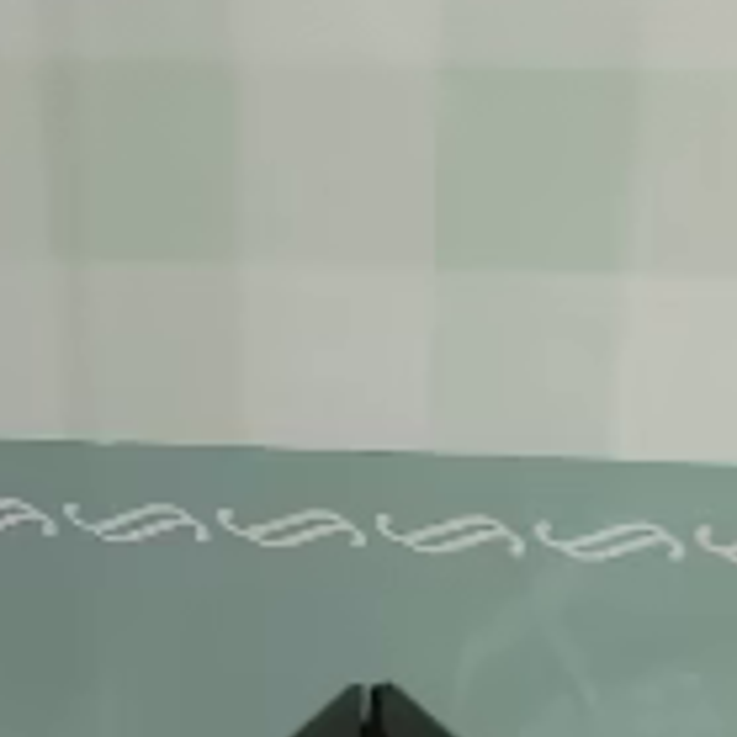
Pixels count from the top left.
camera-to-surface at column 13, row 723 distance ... 30.2 cm
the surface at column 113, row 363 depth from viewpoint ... 27.6 cm
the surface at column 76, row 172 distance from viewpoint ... 26.4 cm
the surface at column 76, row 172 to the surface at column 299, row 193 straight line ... 4.8 cm
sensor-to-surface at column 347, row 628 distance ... 29.2 cm
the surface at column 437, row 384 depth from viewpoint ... 27.4 cm
